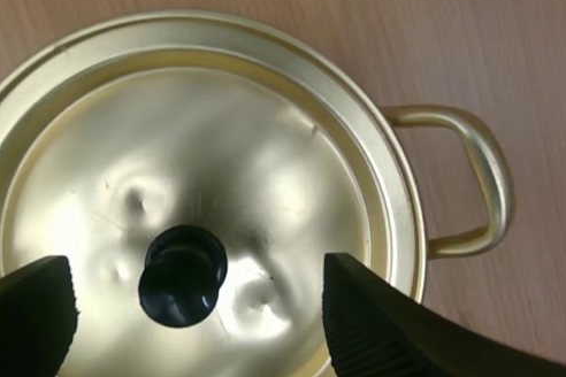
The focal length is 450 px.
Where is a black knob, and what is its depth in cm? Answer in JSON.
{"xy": [183, 275], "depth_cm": 13.0}
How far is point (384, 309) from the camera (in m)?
0.080
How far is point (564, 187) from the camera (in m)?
0.231
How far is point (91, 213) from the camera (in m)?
0.166
